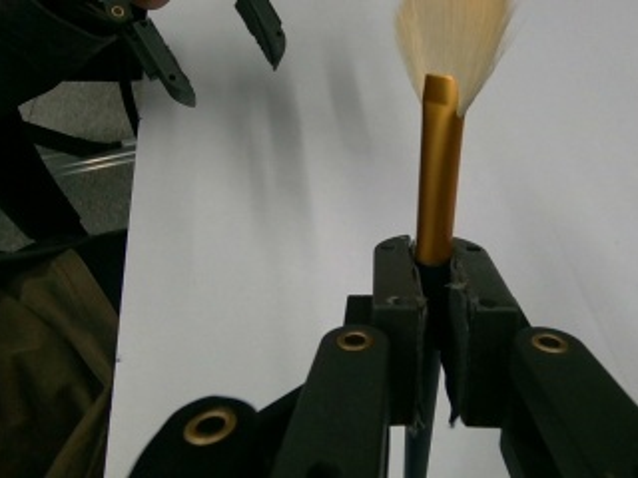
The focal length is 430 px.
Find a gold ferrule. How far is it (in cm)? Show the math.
Location: (443, 124)
Endpoints: (435, 264), (445, 77)
Span in the image = sqrt((445 - 435)**2 + (264 - 77)**2) = 187 px
Real span ~ 3.8 cm
Distance from the camera = focal length * real span / span in the image = 430 * 3.8 / 187 = 8.7 cm
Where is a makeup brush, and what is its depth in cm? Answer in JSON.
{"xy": [451, 30], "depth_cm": 7.6}
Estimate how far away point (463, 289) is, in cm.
8.2
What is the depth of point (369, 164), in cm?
30.5
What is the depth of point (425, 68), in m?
0.081
